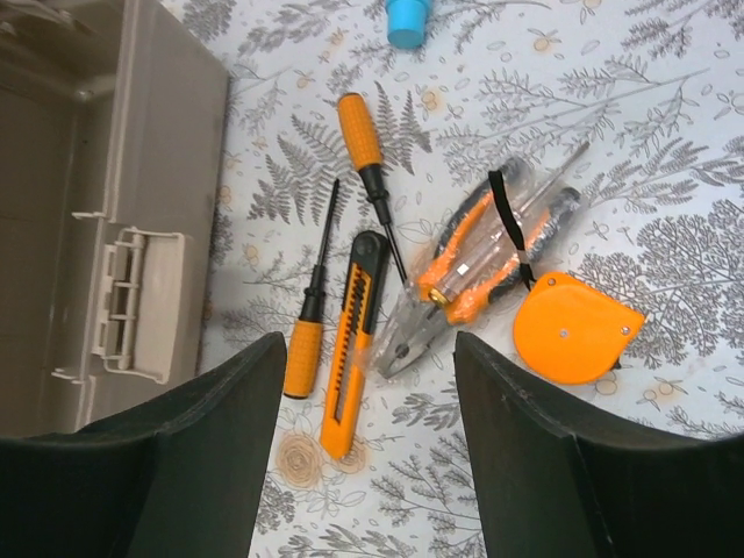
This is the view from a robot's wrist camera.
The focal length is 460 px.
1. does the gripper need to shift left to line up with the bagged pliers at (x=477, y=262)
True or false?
False
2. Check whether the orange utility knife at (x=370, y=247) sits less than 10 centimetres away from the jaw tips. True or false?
False
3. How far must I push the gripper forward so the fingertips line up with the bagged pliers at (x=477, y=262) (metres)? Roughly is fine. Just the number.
0.11
